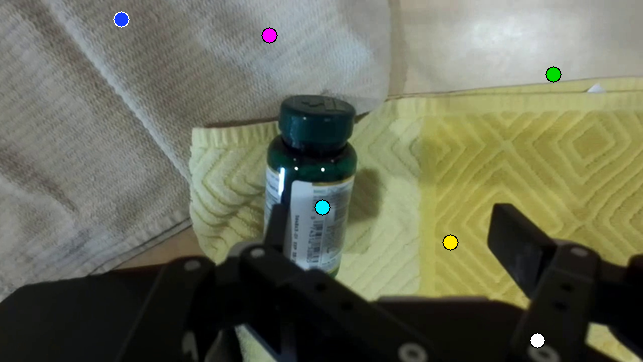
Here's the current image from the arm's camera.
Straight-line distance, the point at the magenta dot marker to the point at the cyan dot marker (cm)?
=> 11.0 cm
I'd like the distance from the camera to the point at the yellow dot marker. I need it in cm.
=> 27.8 cm
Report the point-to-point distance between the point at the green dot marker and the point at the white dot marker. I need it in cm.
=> 22.1 cm
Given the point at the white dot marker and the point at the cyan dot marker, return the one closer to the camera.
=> the point at the white dot marker
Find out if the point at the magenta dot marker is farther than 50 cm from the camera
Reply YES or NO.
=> NO
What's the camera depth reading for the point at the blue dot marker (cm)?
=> 22.0 cm
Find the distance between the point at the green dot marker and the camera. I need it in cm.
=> 23.8 cm
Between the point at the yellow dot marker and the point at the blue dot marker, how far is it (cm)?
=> 26.5 cm
